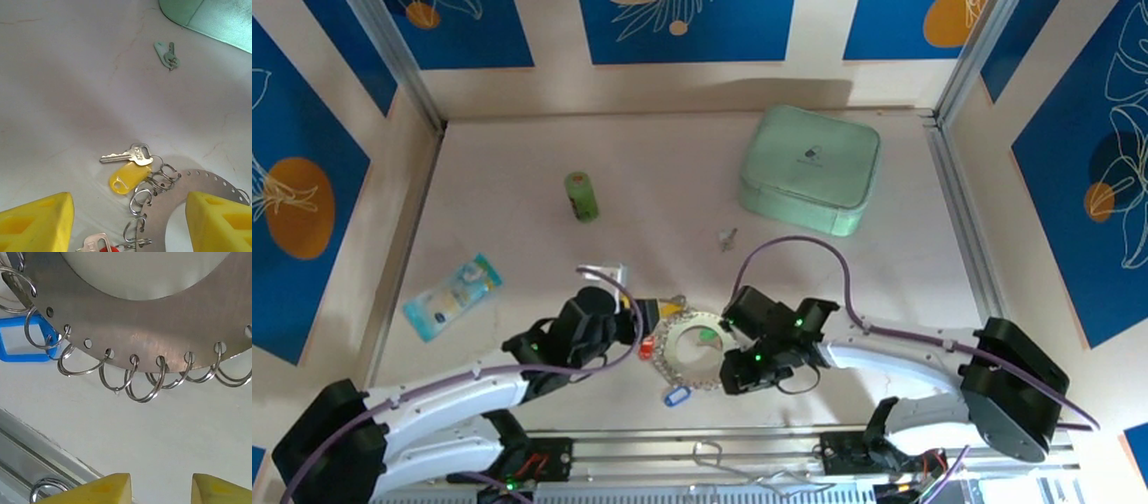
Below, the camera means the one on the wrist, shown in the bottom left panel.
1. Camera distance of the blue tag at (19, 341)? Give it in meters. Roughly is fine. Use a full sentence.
From where the picture was taken, the blue tag at (19, 341) is about 0.16 meters away.
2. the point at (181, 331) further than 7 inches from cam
no
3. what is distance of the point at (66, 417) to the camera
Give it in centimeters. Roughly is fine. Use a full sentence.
The z-distance from the camera to the point at (66, 417) is 16 centimeters.
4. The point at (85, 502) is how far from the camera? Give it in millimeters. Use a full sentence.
Seen from the camera, the point at (85, 502) lies at a depth of 72 millimeters.
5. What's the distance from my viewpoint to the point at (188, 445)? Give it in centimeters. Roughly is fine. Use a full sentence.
The camera is separated from the point at (188, 445) by 13 centimeters.
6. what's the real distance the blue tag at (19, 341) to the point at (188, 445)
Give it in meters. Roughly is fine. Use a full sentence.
The point at (188, 445) lies at a distance from the blue tag at (19, 341) of about 0.10 meters.
